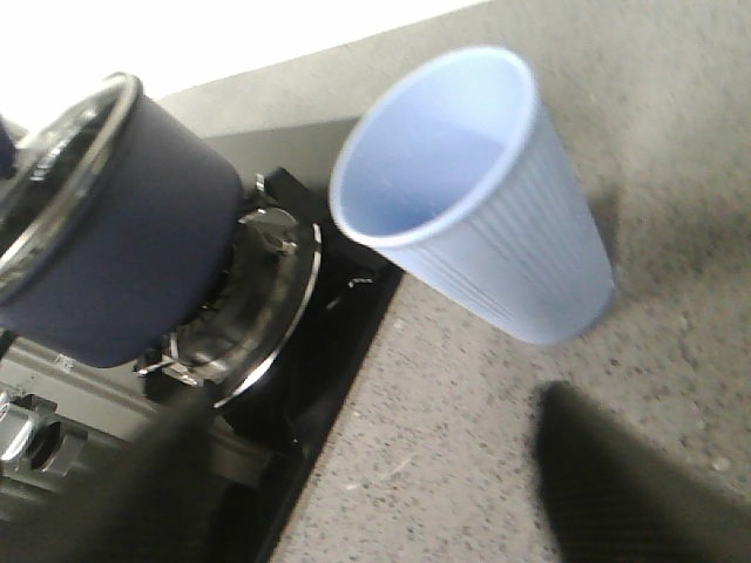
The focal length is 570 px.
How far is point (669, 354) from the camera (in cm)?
21.9
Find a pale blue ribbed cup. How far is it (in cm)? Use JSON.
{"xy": [454, 182], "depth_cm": 23.5}
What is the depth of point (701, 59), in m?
0.284
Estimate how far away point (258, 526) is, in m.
0.295
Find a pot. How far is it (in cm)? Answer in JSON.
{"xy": [121, 208], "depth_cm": 28.6}
